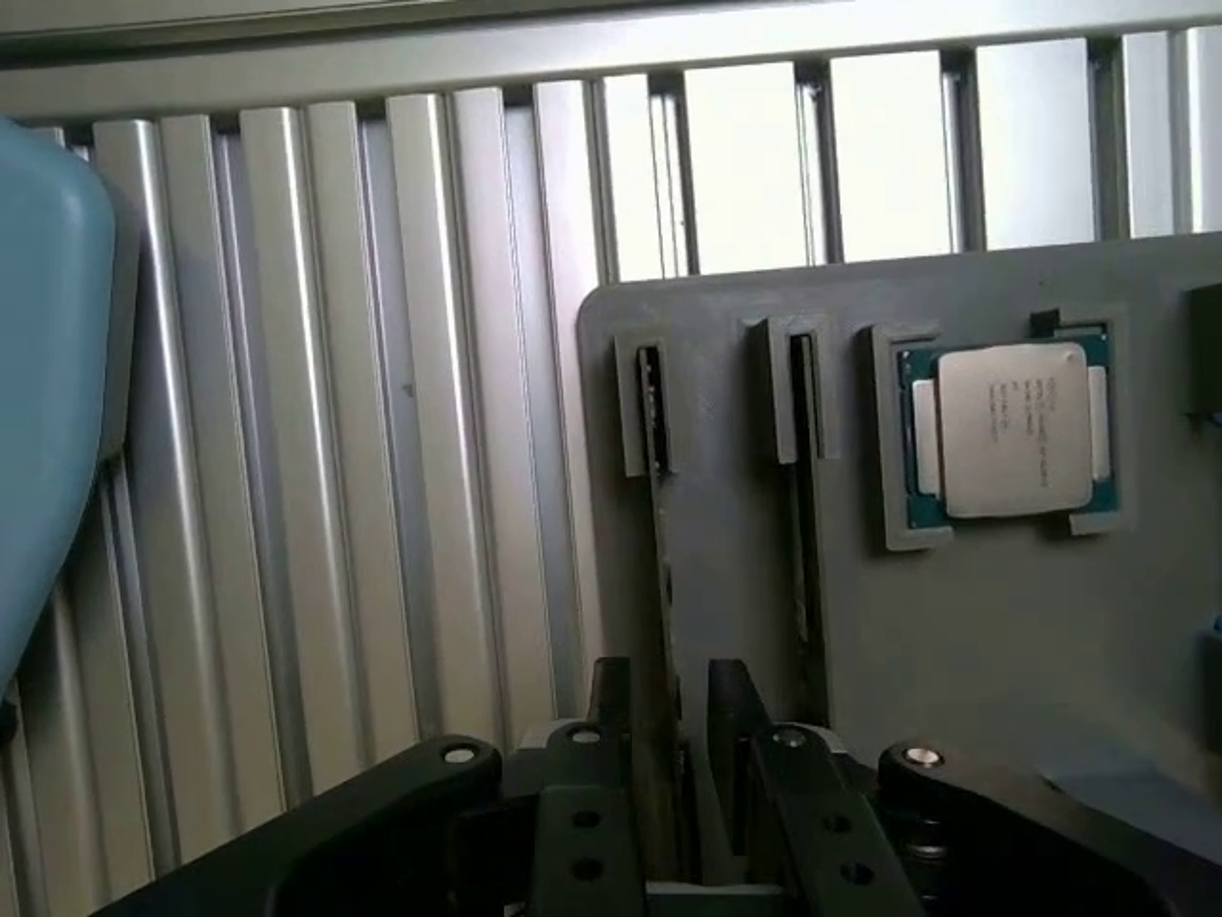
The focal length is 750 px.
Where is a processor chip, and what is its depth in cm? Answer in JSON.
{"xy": [1016, 419], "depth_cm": 18.6}
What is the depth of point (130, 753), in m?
0.214
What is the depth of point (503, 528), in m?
0.211
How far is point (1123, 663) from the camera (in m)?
0.203
